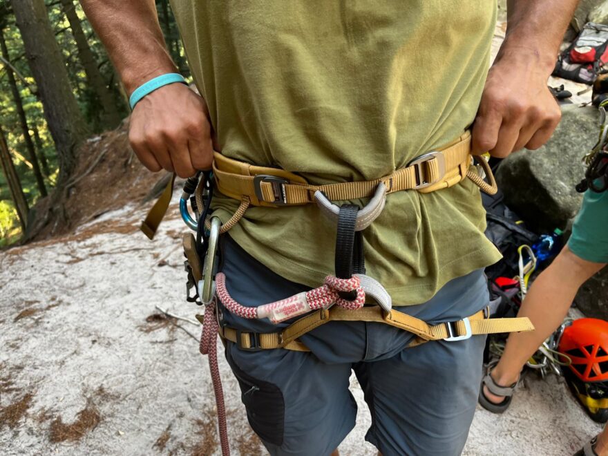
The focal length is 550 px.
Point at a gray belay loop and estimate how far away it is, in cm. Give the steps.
Pixel: (353, 238)
Edge pixels: (349, 204), (354, 297)
Size in pixels = √((354 − 349)² + (297 − 204)²) = 93 px
Physical size ≈ 10.2 cm
Depth = focal length × physical size ÷ size in pixels = 550 × 10.2 ÷ 93 = 60.3 cm
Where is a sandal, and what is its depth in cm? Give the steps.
Pixel: (495, 391)
Edge pixels: (490, 363), (499, 412)
Size in pixels = √((499 − 490)² + (412 − 363)²) = 50 px
Physical size ≈ 12.1 cm
Depth = focal length × physical size ÷ size in pixels = 550 × 12.1 ÷ 50 = 133.1 cm
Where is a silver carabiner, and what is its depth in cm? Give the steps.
Pixel: (210, 264)
Edge pixels: (204, 304), (216, 217)
Size in pixels = √((216 − 204)² + (304 − 217)²) = 88 px
Physical size ≈ 11.0 cm
Depth = focal length × physical size ÷ size in pixels = 550 × 11.0 ÷ 88 = 68.8 cm
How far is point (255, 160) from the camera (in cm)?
66.1
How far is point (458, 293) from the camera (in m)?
0.719
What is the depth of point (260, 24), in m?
0.573
